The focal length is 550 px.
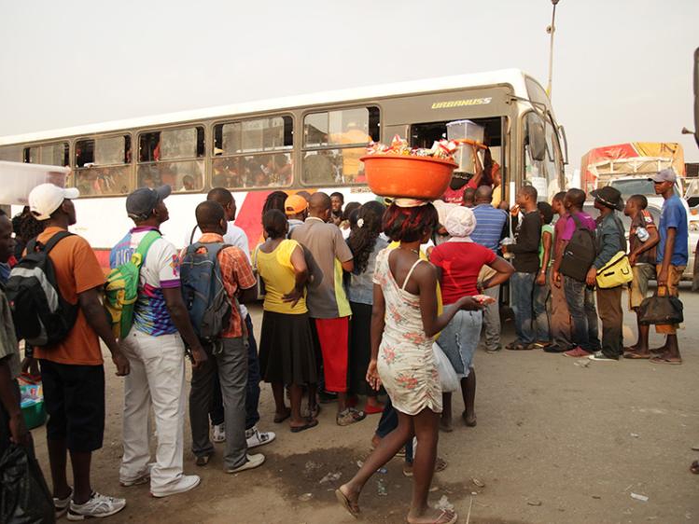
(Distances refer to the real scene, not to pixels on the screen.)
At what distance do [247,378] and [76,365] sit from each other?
49.4 inches

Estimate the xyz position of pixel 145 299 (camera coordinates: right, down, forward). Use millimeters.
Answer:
(-1220, 226, 3302)

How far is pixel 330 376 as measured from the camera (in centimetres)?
458

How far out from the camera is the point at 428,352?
2.93 metres

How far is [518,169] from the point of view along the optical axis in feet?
24.1

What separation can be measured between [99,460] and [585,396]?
13.4 ft

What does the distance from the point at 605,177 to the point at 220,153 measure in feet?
47.9

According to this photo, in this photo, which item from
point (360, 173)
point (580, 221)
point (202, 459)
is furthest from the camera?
point (360, 173)

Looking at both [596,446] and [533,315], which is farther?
[533,315]

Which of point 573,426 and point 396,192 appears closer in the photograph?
point 396,192

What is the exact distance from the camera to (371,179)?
328cm

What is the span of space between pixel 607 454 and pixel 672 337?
2.95m

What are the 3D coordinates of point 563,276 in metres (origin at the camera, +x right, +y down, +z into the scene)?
(2.53, 0.17, 6.54)

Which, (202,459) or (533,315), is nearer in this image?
(202,459)

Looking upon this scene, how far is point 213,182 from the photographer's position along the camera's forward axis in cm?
976

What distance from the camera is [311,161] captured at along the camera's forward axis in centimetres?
884

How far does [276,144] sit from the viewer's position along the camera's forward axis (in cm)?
920

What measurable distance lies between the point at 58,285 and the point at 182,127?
7.79 m

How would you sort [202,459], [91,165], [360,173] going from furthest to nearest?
[91,165]
[360,173]
[202,459]

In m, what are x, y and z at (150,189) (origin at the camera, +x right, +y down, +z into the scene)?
(-1.23, -0.45, 3.43)

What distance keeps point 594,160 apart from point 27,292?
2021cm

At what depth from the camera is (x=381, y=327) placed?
3.14 meters

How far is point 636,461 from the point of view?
3697 mm
